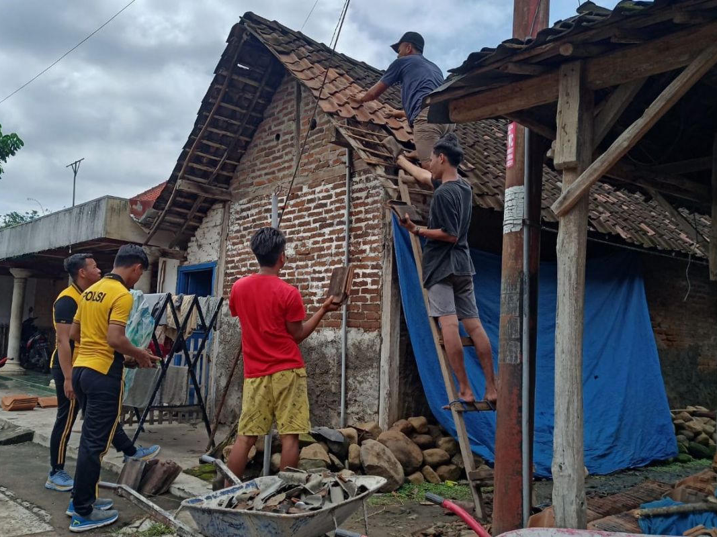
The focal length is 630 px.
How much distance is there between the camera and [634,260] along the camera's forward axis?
25.3 feet

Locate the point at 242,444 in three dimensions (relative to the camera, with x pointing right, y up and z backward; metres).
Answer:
(-0.84, -1.28, -4.56)

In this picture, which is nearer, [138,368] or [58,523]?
[58,523]

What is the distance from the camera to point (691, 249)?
8354mm

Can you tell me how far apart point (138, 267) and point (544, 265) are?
4382 millimetres

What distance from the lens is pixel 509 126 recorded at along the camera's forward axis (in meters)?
4.73

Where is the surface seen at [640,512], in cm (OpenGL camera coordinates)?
(166, -144, -365)

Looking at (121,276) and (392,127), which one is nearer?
(121,276)

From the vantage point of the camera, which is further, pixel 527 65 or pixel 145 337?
pixel 145 337

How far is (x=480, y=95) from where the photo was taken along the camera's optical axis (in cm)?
420

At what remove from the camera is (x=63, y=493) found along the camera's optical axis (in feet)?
17.8

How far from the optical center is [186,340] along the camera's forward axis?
26.1ft

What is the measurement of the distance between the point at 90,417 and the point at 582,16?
407 centimetres

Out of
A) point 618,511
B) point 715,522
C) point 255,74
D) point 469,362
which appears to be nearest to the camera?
point 715,522

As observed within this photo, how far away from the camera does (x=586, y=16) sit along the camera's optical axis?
10.9 feet

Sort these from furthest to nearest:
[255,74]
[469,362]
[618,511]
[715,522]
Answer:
[255,74] > [469,362] > [618,511] > [715,522]

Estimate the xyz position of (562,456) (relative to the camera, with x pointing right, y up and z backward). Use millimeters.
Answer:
(1171, -1080, -3562)

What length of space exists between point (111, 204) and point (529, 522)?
901cm

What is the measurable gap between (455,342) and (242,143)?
226 inches

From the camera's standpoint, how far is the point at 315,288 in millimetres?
7605

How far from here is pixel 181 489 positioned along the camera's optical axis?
17.6 feet

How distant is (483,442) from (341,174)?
11.4ft

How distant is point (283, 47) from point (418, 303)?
3.79m
